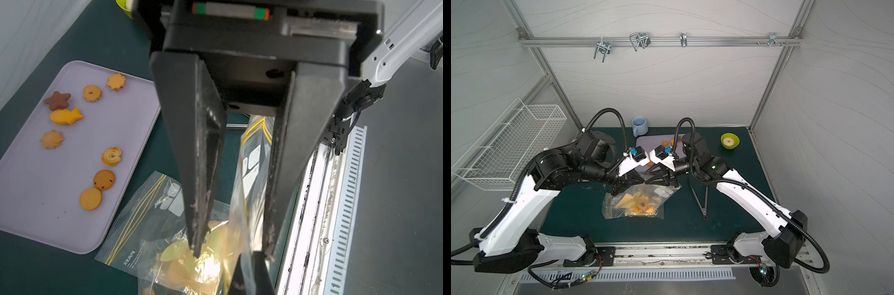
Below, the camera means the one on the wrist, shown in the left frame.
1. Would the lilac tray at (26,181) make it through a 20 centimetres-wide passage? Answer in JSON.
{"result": false}
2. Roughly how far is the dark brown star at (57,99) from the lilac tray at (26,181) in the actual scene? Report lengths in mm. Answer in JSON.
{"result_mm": 180}
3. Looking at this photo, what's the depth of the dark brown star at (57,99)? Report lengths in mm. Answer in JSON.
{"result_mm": 474}
